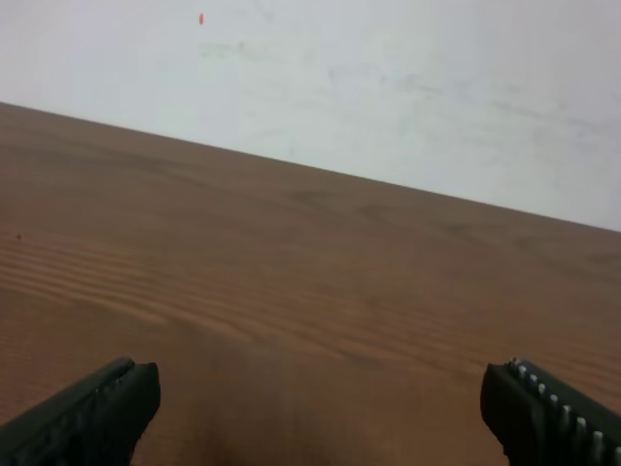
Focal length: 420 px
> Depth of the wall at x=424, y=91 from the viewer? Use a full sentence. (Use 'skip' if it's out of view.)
Looking through the camera, the wall at x=424, y=91 is about 55.2 cm away.
